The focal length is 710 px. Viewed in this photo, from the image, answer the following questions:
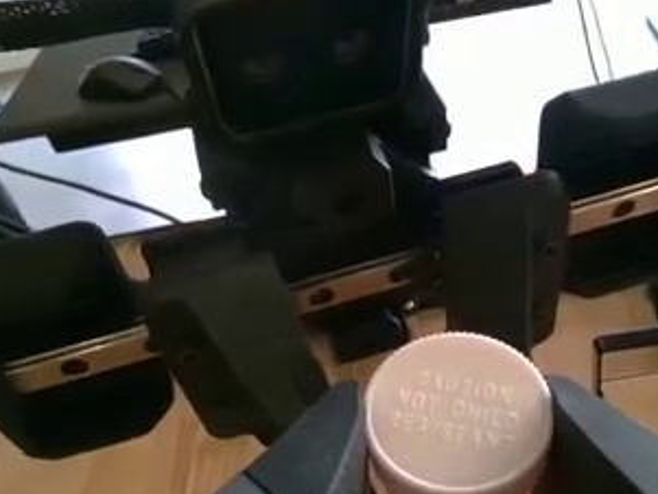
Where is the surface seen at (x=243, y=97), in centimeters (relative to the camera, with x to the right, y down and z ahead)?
(-1.7, -3.1, 15.0)

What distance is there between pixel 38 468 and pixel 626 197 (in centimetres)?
54.5

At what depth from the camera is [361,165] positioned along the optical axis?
0.16 metres

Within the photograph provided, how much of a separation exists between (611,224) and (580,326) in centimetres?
41.1

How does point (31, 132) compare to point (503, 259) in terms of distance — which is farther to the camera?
point (31, 132)

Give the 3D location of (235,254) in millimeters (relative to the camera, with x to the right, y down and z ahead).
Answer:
(-20, 2, 154)

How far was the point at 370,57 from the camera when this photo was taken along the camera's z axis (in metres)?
0.15

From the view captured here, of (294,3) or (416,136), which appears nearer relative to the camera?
(294,3)

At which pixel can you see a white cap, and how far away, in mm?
(457, 418), 92 mm

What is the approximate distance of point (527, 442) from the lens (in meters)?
0.09

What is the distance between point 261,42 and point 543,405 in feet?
0.29

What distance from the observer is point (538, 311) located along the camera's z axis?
0.516 ft

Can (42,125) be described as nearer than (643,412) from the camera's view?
No

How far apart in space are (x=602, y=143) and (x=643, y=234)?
4.1cm

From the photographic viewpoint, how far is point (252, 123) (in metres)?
0.16

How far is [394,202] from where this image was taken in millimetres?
162

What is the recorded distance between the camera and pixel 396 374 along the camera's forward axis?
0.10 meters

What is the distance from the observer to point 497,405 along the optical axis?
0.09 meters
